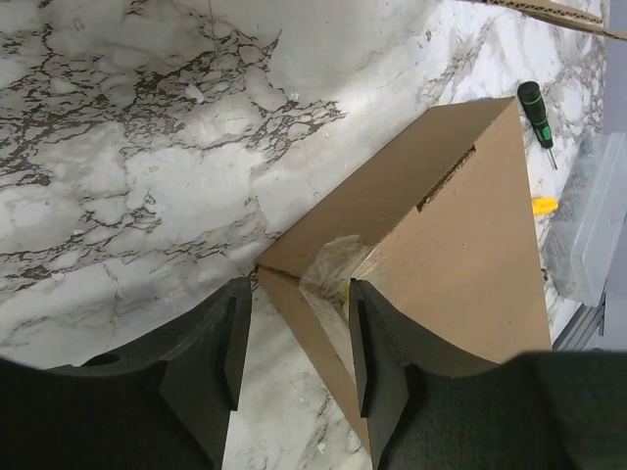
Input: Need depth of pixel column 381, row 337 from the camera. Round it.
Output: Looks like 0.09 metres.
Input: Report the depth value at pixel column 478, row 257. Round it.
Output: Close to 0.22 metres.
Input: Calculate the distance from pixel column 41, row 74 to pixel column 381, row 337. Round it.
Output: I get 0.14 metres.
Input: nearer the camera? pixel column 6, row 237 or pixel column 486, row 271
Output: Pixel column 6, row 237 is closer.
Input: Pixel column 41, row 74 vs pixel column 590, row 119: is the first one nearer the camera?
Output: yes
Input: From where this photo was taken, how far away is pixel column 475, row 324? Round it.
Output: Approximately 0.23 metres.
Input: Tell me how far it is between pixel column 486, row 271 and pixel column 590, row 119. Round it.
Output: Approximately 0.46 metres.
